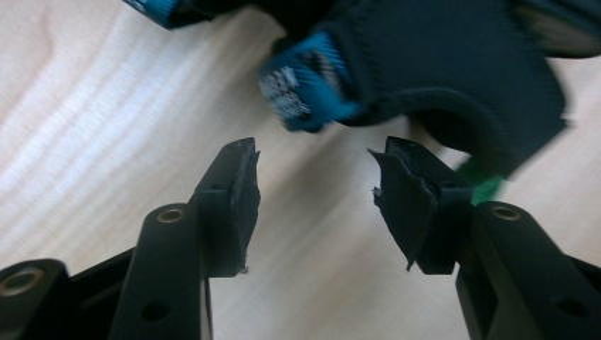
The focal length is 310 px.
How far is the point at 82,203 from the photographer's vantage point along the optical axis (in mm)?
130

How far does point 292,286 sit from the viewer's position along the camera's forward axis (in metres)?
0.137

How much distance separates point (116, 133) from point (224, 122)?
0.045m

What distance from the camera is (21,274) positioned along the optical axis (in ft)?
0.189

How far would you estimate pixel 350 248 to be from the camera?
13.7 centimetres

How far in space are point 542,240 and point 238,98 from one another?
4.39 inches

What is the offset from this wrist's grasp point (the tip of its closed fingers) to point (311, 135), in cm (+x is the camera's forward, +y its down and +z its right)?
(2.6, -1.0, 0.0)

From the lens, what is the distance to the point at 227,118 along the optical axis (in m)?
0.131

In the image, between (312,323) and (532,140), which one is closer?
(532,140)

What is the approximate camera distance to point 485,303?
68 millimetres

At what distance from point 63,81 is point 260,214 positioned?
0.099 m

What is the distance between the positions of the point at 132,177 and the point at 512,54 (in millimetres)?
144

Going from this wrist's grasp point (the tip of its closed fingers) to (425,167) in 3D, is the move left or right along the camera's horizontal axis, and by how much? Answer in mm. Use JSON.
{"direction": "right", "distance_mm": 30}

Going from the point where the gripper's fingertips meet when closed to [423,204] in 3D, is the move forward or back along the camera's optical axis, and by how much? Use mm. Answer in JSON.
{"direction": "back", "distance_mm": 27}

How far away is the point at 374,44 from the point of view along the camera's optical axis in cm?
7.6

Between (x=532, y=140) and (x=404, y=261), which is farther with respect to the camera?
(x=404, y=261)

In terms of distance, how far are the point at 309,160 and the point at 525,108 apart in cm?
7.8

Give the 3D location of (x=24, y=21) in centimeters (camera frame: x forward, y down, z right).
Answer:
(12.4, -6.0, -11.2)

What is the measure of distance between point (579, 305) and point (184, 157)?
12.8 centimetres

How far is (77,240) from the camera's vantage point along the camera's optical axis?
0.430ft

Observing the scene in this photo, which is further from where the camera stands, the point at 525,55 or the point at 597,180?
the point at 597,180

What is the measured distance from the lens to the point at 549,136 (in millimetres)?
95

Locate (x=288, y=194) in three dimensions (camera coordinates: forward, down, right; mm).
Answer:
(134, 11, -5)

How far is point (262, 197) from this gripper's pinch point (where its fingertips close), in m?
0.037

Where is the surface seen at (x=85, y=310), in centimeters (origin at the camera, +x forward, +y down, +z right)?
(6.3, 2.9, -4.4)
